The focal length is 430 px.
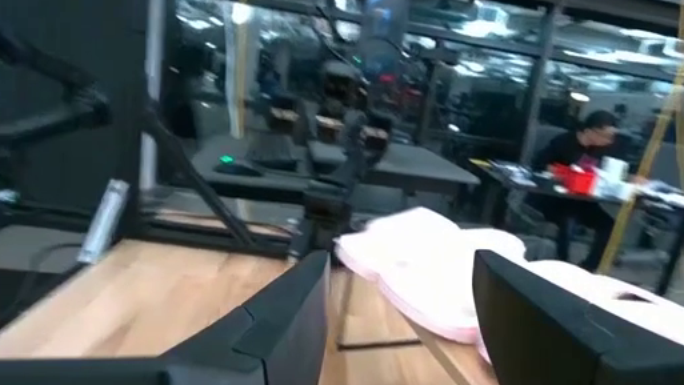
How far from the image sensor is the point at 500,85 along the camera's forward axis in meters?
3.515

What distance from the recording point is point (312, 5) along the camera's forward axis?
3.237m

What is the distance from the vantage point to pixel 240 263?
2.566 feet

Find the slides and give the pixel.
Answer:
(467, 267)

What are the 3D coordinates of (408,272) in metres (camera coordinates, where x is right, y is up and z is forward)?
(0.063, -0.075, 0.403)

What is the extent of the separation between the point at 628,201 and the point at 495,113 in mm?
1371

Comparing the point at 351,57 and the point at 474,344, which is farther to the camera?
the point at 351,57

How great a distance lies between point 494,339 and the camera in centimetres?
9.1

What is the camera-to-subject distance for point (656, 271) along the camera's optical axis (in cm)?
346.9

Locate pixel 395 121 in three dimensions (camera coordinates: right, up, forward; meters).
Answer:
(0.082, 0.107, 0.651)

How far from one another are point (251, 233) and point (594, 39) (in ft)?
12.015

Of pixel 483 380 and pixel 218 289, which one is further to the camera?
pixel 218 289

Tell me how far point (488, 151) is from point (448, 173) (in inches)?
102.86

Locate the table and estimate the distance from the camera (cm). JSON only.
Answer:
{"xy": [548, 185], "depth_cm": 246.7}

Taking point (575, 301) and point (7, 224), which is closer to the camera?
point (575, 301)

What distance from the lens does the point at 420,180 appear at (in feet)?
3.831

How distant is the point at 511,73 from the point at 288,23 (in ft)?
6.013

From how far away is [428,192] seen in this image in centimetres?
118.3

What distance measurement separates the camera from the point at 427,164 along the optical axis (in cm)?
129.3
